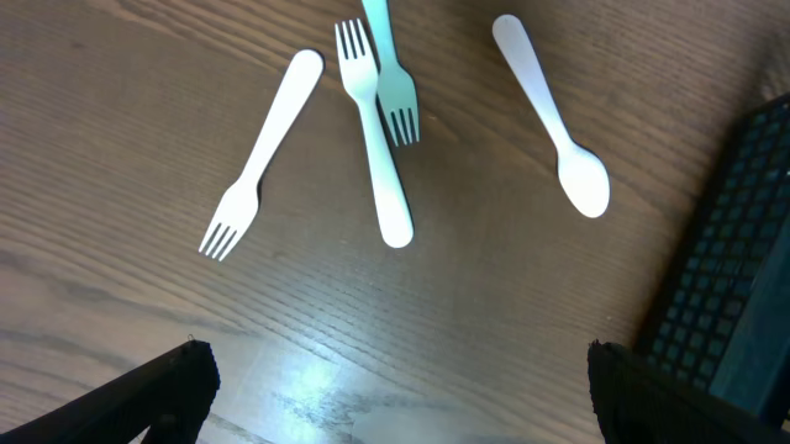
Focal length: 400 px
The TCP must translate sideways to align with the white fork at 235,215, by 11.6 cm left.
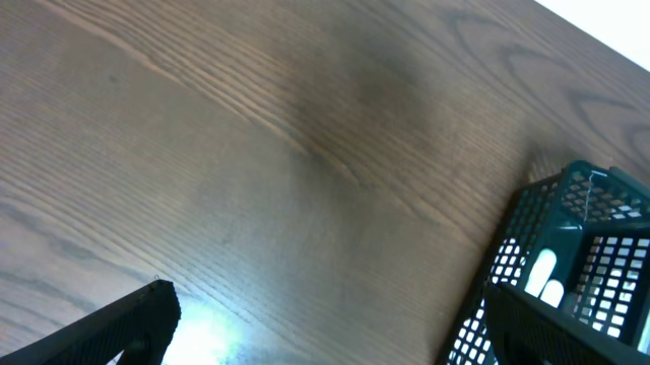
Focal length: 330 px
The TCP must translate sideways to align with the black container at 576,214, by 29.4 cm right.
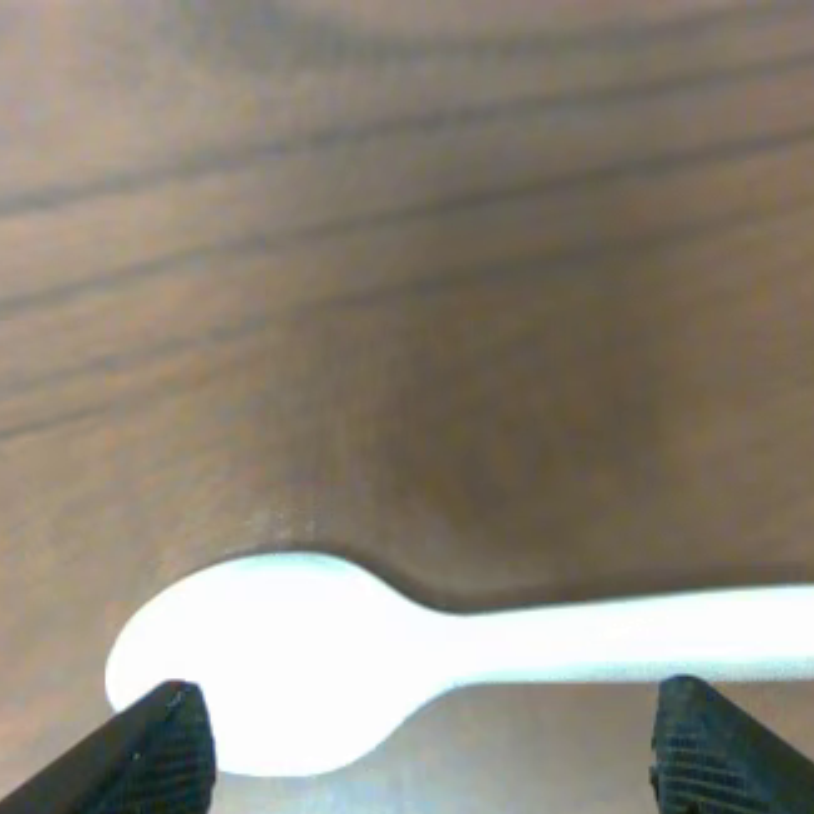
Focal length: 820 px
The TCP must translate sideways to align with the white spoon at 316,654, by 2.0 cm left.
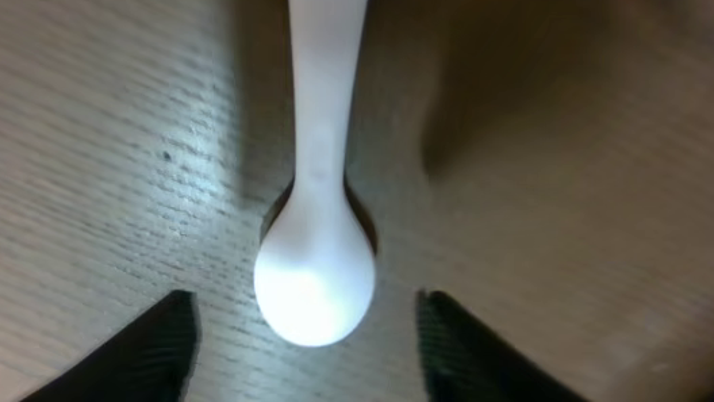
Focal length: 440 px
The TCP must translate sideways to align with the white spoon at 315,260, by 0.4 cm right.
